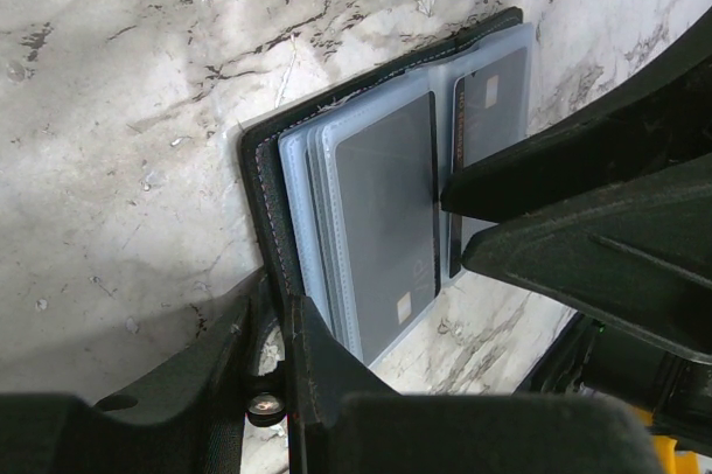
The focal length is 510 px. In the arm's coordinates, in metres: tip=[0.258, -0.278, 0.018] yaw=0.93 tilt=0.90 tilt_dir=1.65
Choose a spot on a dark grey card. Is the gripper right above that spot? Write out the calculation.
Dark grey card: pixel (386, 155)
Where the gripper would land: (253, 298)
Offset right in the picture ≈ 0.044 m
Offset up in the picture ≈ 0.040 m
Picture right, in the arm's axes = (cos(yaw), sin(yaw)) = (cos(0.93), sin(0.93)) = (0.598, 0.802)
Picture up, in the arm's axes = (-sin(yaw), cos(yaw)) = (-0.802, 0.598)
Move = offset right * picture right + offset up * picture up = 0.044 * (0.598, 0.802) + 0.040 * (-0.802, 0.598) = (-0.006, 0.059) m
Target = tip + move = (0.258, -0.278) + (-0.006, 0.059) = (0.252, -0.219) m
Distance to move = sqrt((-0.006)^2 + 0.059^2) = 0.059 m
Lined up (within 0.02 m)? 0.059 >= 0.02, so no
